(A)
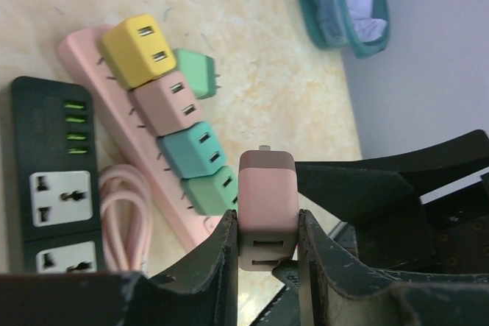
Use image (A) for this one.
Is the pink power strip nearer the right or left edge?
left
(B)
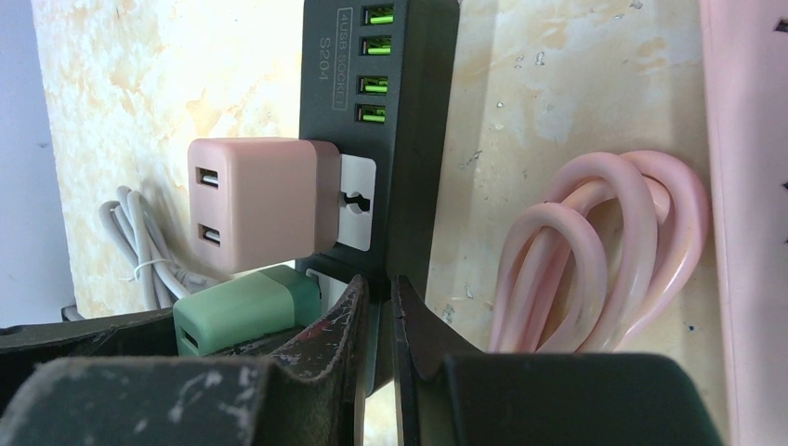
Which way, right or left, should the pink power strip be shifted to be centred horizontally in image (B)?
left
